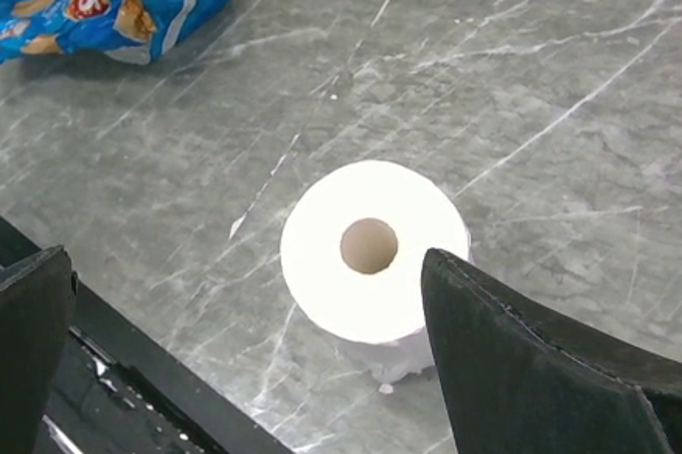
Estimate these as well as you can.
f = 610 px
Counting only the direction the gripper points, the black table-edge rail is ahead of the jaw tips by 10.5cm.
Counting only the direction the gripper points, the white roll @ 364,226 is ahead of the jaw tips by 13.6cm.
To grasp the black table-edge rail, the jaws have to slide left.
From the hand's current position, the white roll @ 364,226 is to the right.
